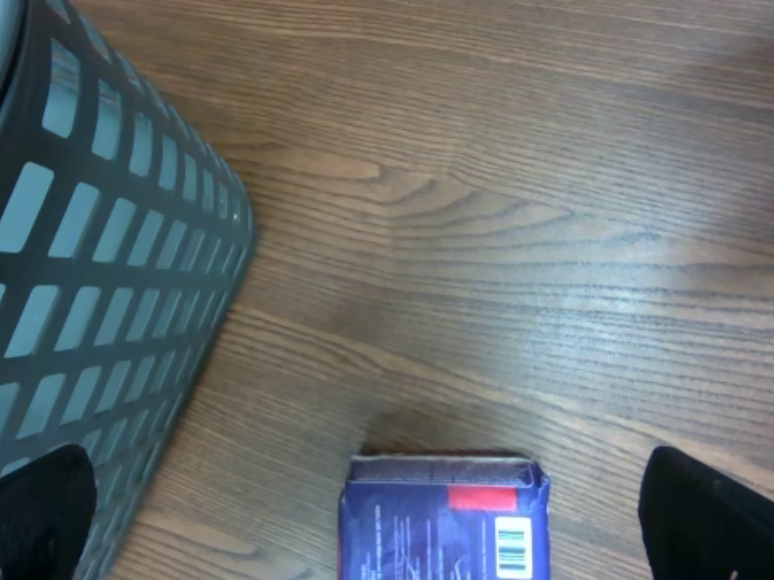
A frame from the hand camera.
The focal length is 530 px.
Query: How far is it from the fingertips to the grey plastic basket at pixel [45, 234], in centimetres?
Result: 12.9cm
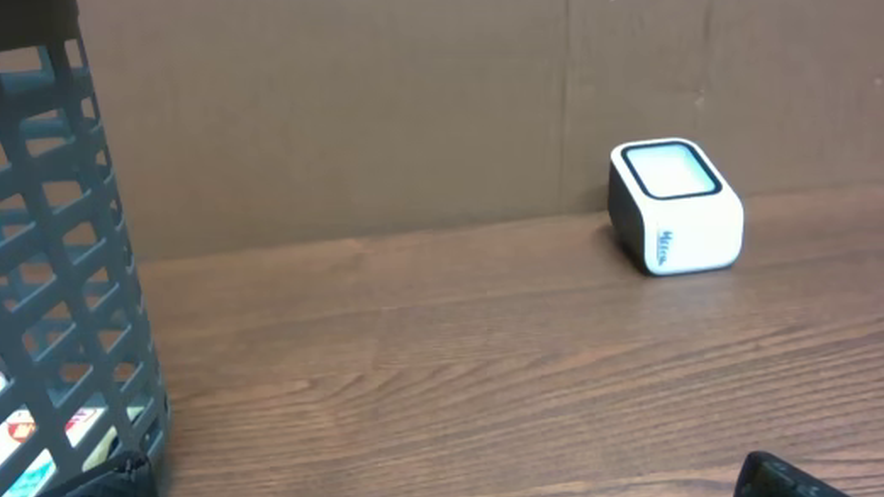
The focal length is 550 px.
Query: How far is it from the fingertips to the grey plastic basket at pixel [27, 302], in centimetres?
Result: 19.2cm
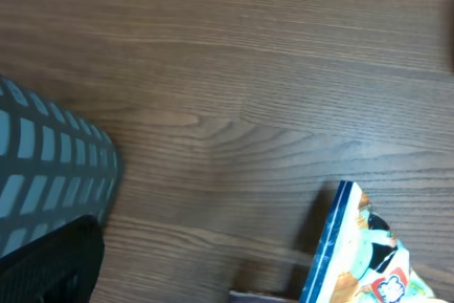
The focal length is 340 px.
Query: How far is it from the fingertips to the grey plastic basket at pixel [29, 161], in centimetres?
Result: 18.7cm
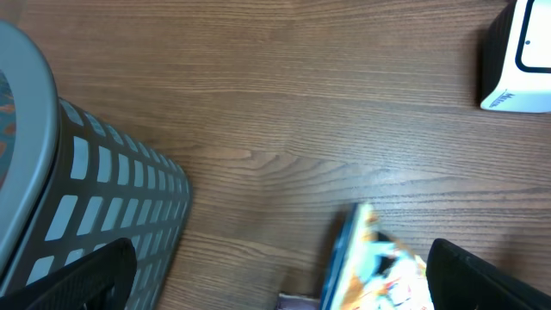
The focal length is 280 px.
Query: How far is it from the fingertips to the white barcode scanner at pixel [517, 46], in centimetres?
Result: 36.2cm
